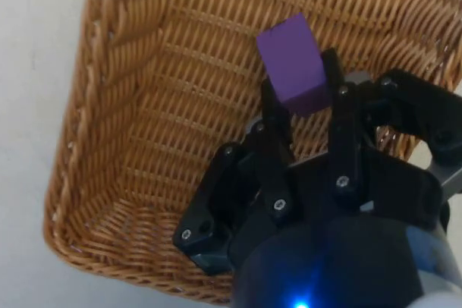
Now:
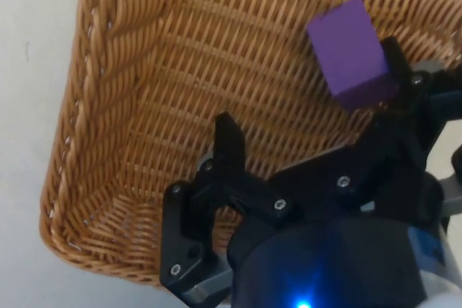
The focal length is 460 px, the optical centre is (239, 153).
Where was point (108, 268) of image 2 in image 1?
[108, 269]
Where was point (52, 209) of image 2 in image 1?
[55, 212]
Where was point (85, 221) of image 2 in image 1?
[86, 224]
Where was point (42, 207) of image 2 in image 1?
[45, 210]
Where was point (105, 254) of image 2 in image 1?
[106, 256]
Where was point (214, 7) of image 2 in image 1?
[210, 18]
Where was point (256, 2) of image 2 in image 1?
[250, 13]
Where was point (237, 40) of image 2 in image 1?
[233, 49]
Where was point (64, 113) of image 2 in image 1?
[67, 120]
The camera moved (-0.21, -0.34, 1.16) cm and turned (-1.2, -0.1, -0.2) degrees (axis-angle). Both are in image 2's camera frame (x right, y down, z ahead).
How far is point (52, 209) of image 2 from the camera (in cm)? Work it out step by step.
In image 1: (55, 212)
Lens distortion: small
Without the rotation = (55, 212) rotated by (1.2, 0.1, 0.2) degrees = (56, 202)
Shift in y = 202 − 209 = -7 px, too small to triangulate
Estimated depth ≈ 28.9 cm
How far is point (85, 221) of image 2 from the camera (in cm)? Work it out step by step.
In image 1: (86, 224)
Lens distortion: small
Without the rotation = (86, 224) rotated by (1.2, 0.1, 0.2) degrees = (87, 214)
Shift in y = 214 − 221 = -7 px, too small to triangulate
Estimated depth ≈ 32.3 cm
